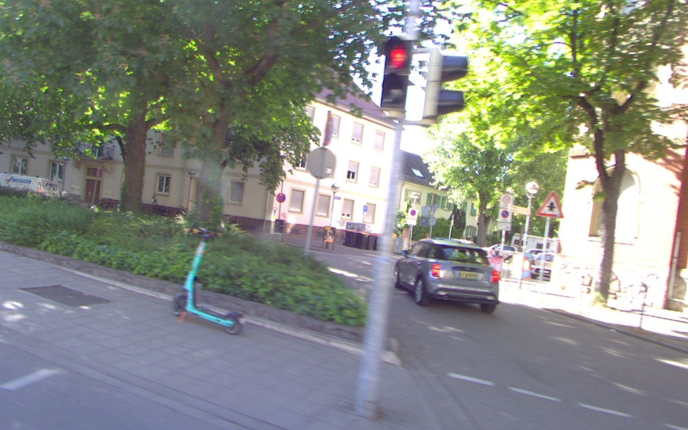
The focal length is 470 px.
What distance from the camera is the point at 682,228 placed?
1534 centimetres

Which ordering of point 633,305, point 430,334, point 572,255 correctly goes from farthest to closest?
point 572,255, point 633,305, point 430,334

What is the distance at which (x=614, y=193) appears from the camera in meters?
14.1

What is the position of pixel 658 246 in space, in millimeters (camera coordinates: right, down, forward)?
(10231, 1015, 15773)

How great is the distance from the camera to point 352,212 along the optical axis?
129 feet

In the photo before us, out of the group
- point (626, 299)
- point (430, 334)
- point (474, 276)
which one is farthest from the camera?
point (626, 299)

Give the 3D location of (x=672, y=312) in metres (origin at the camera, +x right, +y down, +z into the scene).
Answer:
(10.09, 2.89, 14.82)

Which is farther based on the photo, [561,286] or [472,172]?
[472,172]

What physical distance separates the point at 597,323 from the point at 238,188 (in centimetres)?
2812

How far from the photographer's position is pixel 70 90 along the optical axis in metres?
6.69

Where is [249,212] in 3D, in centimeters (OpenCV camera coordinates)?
(-696, -15, 3446)

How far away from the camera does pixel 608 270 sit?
1399 cm

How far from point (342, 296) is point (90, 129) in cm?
1523

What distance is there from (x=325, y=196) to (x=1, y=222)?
2811 centimetres

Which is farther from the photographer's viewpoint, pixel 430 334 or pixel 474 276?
pixel 474 276

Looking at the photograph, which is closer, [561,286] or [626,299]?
[626,299]

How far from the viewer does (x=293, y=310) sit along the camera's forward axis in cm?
664

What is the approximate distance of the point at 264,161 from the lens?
28.1 metres

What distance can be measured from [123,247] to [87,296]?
88.8 inches

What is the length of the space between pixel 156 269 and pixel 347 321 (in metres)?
3.47

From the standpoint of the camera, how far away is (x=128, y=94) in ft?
30.3

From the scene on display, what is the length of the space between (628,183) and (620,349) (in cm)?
1111

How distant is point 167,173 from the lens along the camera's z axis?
3702 centimetres
